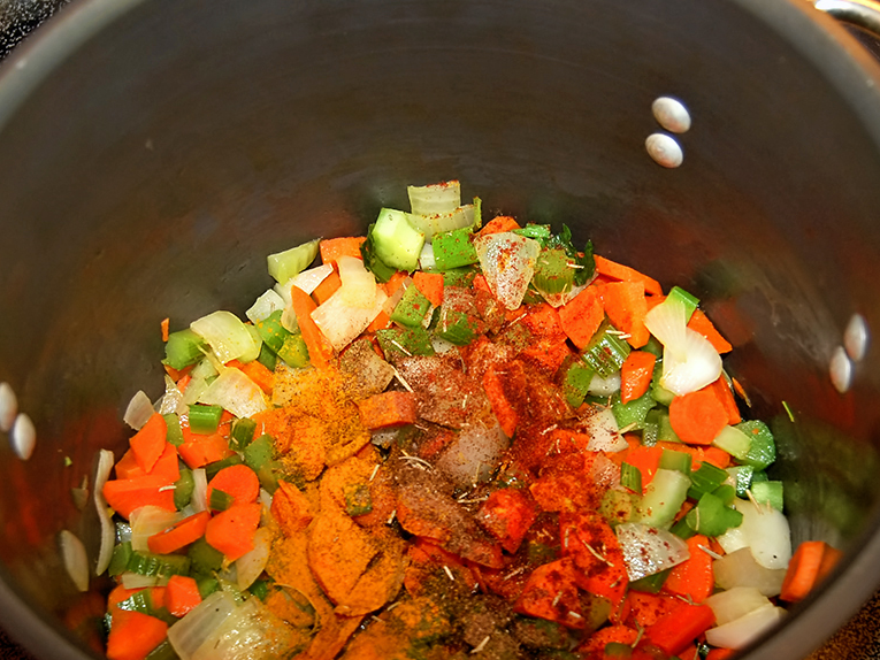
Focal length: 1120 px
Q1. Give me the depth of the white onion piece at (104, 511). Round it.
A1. Approx. 33 centimeters.

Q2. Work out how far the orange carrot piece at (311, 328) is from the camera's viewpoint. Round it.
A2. Approx. 35 centimeters.

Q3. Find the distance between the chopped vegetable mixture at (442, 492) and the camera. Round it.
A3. Approx. 32 centimeters.

